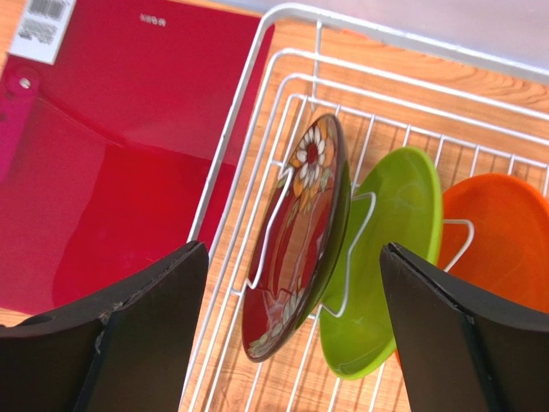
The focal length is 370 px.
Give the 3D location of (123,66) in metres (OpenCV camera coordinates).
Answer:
(-0.142, -0.131, 0.352)

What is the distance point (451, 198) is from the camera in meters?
0.260

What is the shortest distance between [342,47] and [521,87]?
0.547ft

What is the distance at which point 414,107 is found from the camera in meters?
0.326

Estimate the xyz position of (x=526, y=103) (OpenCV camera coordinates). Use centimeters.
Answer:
(22.7, -9.2, 31.8)

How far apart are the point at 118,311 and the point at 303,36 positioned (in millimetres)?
326

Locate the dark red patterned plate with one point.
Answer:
(295,249)

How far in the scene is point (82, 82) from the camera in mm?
353

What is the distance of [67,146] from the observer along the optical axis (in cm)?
34.7

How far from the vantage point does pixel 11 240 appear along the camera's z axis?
0.341 metres

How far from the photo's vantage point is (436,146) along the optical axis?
32.0 cm

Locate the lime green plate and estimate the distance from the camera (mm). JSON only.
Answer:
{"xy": [405, 202], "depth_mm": 204}

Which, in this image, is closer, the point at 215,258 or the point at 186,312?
the point at 186,312

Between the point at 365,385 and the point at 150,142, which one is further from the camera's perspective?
the point at 150,142

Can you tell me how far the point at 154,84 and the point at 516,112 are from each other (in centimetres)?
33.1

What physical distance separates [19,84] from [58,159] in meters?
0.084

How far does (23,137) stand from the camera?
35.1cm

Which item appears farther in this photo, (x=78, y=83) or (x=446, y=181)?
(x=78, y=83)

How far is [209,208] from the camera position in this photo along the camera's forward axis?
1.083 feet

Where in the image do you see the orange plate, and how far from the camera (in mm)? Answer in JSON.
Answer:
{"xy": [502, 241], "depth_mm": 206}
